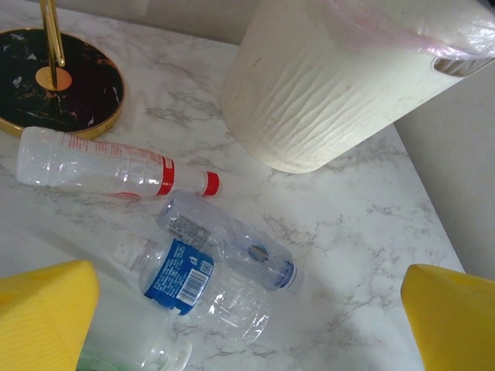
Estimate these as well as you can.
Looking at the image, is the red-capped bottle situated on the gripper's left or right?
left
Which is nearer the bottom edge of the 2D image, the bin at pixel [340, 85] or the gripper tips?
the gripper tips
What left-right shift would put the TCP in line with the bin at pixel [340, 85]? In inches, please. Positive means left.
-3.6
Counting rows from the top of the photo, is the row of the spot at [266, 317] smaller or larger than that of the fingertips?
larger
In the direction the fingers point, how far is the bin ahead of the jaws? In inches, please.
9.9
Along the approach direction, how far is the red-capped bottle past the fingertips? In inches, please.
7.9
